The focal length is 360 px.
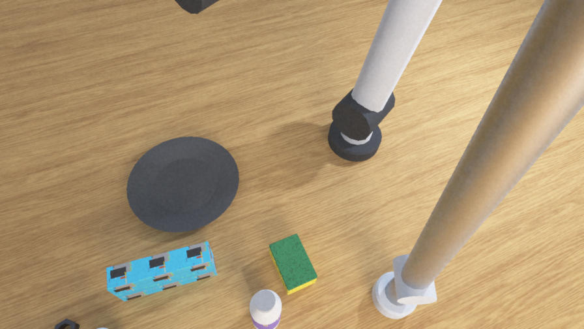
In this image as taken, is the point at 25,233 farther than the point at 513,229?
No

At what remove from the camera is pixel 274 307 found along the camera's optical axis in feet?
1.789

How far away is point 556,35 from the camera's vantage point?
173 millimetres

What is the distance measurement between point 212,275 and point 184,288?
0.172ft

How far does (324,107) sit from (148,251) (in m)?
0.519

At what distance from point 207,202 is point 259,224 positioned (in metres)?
0.118

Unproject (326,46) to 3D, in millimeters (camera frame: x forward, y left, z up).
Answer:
(1035, -98, 337)

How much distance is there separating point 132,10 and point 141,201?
654 millimetres

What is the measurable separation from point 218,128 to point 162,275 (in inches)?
14.90

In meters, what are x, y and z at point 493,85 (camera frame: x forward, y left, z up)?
(0.985, -0.545, 0.215)

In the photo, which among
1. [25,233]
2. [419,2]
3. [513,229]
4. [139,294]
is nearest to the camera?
[419,2]

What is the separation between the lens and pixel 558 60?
0.179 metres

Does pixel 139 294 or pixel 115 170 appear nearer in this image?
pixel 139 294

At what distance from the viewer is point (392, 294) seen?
610mm

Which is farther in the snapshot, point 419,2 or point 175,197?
point 175,197

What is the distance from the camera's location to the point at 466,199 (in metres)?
0.304

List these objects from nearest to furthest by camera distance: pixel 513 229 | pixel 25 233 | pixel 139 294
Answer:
pixel 139 294
pixel 25 233
pixel 513 229

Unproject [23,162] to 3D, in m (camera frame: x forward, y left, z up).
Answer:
(0.784, 0.580, 0.005)

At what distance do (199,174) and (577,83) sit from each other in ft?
2.284

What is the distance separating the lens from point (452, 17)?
3.727 feet

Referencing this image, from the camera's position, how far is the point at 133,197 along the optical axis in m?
0.735

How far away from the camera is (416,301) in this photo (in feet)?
1.836

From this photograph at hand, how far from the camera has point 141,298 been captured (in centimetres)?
64.8
